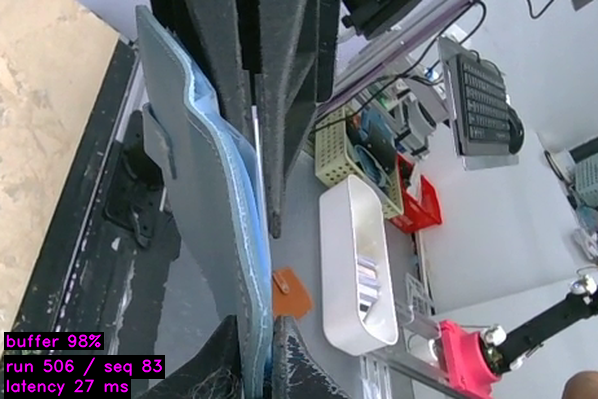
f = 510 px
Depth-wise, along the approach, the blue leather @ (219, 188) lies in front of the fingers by 1.6 cm.
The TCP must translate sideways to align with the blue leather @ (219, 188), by 1.0 cm to the left.
